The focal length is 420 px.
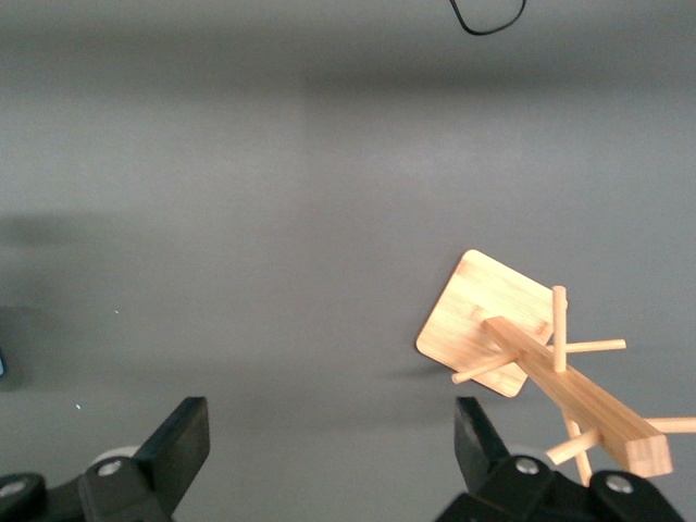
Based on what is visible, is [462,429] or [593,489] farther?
[462,429]

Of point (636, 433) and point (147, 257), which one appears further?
point (147, 257)

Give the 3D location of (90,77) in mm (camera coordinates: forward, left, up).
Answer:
(580, 362, 258)

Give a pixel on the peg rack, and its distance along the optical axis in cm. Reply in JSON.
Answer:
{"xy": [545, 360], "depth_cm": 40.1}

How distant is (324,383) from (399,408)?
0.374ft

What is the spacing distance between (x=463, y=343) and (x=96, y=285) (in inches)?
20.93

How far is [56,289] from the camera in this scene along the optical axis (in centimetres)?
60.7

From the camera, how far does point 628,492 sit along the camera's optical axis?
92mm

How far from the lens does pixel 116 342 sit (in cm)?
61.1

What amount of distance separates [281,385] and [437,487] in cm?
27.5

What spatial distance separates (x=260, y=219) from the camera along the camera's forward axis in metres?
0.589

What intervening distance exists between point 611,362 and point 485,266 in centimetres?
23.1

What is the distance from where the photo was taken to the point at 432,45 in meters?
0.563

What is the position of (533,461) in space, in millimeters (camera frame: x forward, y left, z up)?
(105, -46, -50)

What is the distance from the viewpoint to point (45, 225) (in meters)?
0.599

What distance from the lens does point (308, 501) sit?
24.51 inches

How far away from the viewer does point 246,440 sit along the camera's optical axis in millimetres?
617

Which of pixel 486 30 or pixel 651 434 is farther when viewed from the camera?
pixel 486 30
